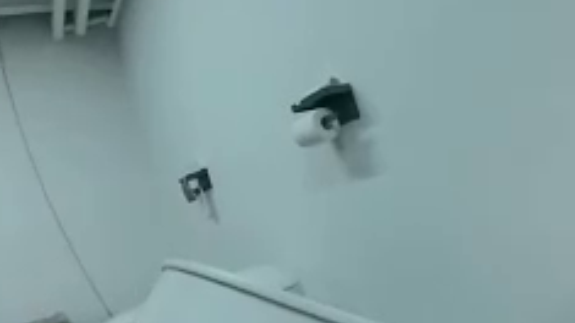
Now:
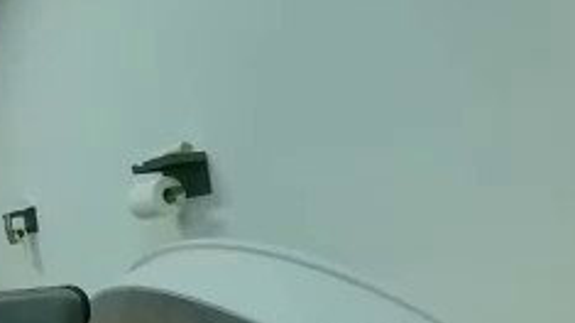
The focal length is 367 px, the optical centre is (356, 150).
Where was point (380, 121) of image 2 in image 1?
[494, 23]
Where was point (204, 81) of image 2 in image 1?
[339, 25]
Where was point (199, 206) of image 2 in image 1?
[351, 130]
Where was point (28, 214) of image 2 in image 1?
[201, 175]
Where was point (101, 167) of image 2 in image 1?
[260, 117]
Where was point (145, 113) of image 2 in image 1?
[293, 63]
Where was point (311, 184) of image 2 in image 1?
[444, 90]
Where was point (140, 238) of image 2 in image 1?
[305, 165]
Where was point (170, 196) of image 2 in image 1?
[327, 124]
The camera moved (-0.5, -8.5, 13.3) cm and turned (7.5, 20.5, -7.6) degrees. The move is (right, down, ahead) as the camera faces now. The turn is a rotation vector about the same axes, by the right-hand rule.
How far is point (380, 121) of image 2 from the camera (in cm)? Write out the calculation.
Same point in image 1: (494, 23)
Lens distortion: too large to triangulate
Estimated depth ≈ 64.1 cm
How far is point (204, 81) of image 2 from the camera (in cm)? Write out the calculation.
Same point in image 1: (339, 25)
Lens distortion: too large to triangulate
Estimated depth ≈ 81.1 cm
